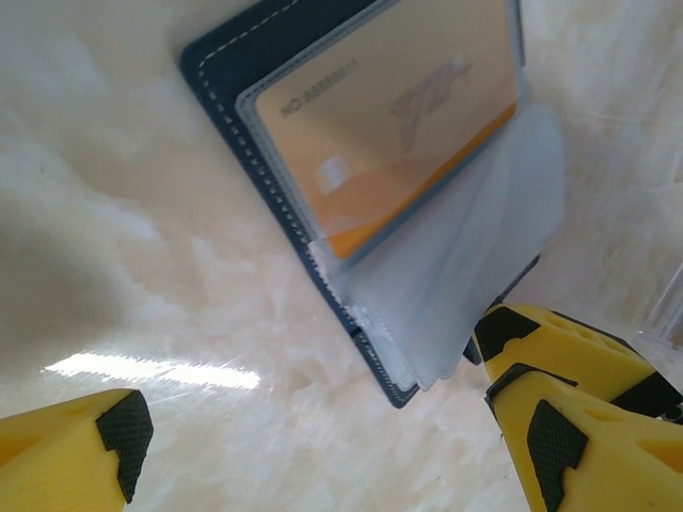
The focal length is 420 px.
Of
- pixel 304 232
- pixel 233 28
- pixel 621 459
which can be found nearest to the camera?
pixel 621 459

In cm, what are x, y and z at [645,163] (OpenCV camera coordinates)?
(18.4, -5.7, 24.6)

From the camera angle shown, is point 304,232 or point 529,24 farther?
point 529,24

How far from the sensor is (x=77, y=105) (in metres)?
0.084

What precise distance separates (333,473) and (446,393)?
7.1 cm

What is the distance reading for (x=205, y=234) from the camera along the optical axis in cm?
11.0

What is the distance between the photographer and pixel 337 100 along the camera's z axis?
0.353 ft

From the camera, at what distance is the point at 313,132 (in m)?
0.107

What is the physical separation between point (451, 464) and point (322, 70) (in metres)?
0.240

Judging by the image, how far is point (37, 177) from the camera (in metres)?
0.085

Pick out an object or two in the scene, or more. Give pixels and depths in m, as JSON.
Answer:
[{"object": "pale stone bench", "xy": [151, 257], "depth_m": 0.104}]

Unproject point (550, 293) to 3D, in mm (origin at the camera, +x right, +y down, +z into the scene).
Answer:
(124, 20, 240)

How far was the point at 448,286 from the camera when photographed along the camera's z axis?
14.6 cm

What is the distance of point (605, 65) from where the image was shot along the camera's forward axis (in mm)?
185

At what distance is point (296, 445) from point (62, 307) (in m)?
0.103

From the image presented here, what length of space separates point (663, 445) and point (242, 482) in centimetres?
13.3

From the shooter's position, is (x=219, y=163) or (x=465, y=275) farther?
(x=465, y=275)

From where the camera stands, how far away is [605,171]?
22.2 centimetres
